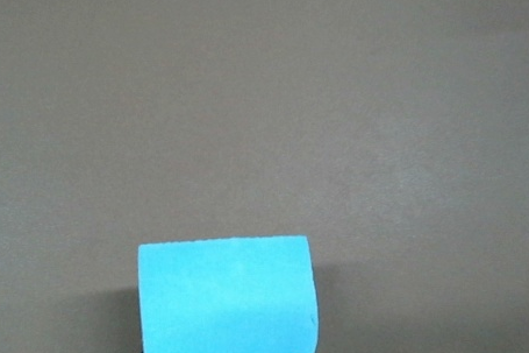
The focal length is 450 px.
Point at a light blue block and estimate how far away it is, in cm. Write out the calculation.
Location: (229, 320)
Edges: (143, 345), (317, 334)
Apparent size = √((317 - 143)² + (345 - 334)²) = 174 px
True size ≈ 5.4 cm
Depth = focal length · true size / apparent size = 450 · 5.4 / 174 = 14.0 cm
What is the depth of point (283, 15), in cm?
23.8
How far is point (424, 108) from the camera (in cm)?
24.2
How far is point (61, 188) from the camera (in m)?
0.207
